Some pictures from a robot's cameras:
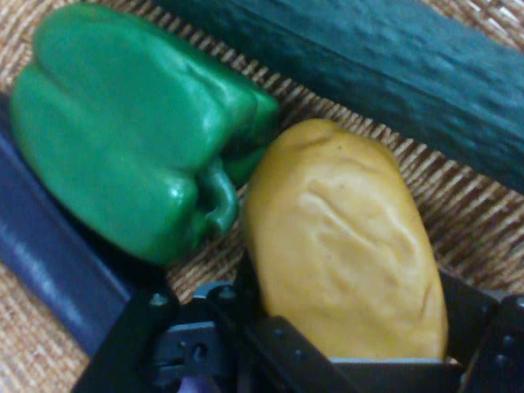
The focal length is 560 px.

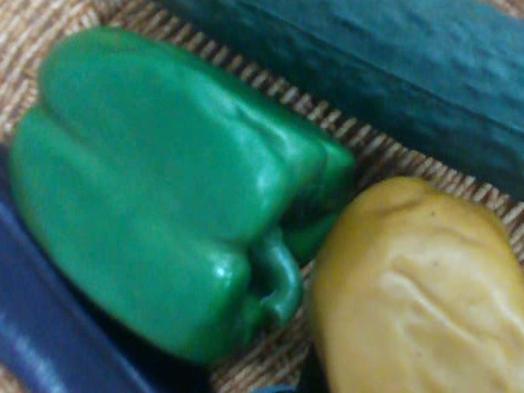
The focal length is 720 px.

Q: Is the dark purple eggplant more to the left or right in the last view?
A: Left.
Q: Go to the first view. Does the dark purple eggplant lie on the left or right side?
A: Left.
